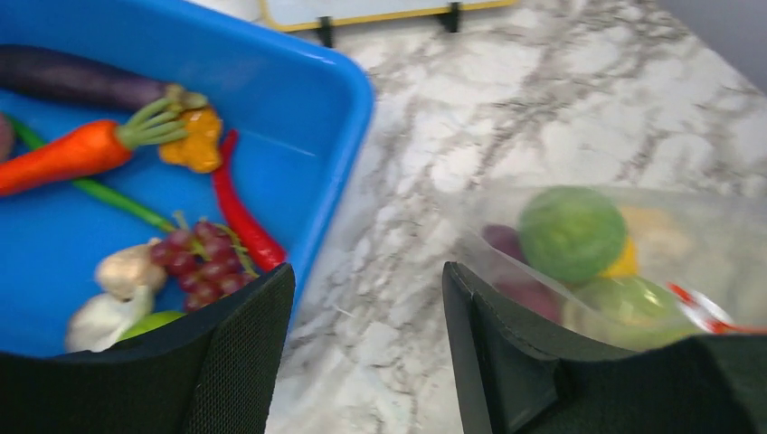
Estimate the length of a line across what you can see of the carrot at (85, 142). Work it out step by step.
True size ~ 4.0 cm
Opposite edges: (80, 126), (96, 173)
Size in pixels = sqrt((96 - 80)**2 + (173 - 126)**2) = 50 px
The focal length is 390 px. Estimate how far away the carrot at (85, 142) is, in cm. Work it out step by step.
Distance = focal length * true size / size in pixels = 390 * 4.0 / 50 = 31.2 cm
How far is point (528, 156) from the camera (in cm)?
43.0
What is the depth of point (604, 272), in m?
0.29
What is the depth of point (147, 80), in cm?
36.5
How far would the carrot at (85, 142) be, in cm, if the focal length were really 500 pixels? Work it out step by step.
Distance = focal length * true size / size in pixels = 500 * 4.0 / 50 = 40.0 cm
